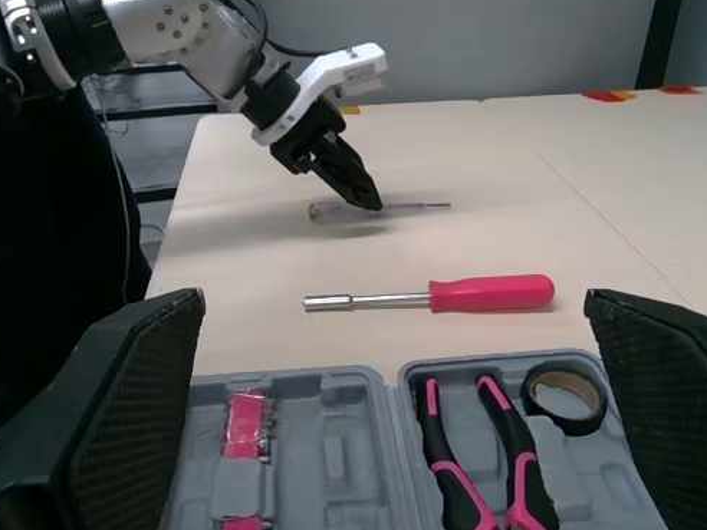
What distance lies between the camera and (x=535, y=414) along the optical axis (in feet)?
0.962

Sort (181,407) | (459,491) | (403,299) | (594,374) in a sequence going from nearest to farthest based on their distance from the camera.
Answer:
(181,407) < (459,491) < (594,374) < (403,299)

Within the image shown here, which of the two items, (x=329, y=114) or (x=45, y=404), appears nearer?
(x=45, y=404)

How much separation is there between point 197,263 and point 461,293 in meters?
0.206

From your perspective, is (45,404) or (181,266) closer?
(45,404)

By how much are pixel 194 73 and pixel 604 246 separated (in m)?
0.339

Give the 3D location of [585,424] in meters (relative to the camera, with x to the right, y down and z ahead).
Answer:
(0.116, 0.080, 0.281)

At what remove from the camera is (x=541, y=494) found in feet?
0.812

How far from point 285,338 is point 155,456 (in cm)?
29.0

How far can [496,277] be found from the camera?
384 millimetres

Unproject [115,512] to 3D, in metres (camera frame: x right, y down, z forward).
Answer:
(-0.027, 0.028, 0.064)

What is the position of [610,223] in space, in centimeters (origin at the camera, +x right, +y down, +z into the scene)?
(21.8, -3.6, 47.7)

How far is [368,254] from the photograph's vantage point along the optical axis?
0.440 metres

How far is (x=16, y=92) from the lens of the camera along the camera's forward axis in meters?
0.356

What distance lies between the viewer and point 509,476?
0.258 meters

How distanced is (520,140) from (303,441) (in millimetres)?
477

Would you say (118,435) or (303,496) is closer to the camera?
(118,435)

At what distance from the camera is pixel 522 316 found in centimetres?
37.6

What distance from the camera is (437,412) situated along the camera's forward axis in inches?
11.45

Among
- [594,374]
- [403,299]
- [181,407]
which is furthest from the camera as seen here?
[403,299]

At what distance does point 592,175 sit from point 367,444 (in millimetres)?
399

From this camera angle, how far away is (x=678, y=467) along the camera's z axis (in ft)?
0.249

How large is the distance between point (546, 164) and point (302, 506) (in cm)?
45.1
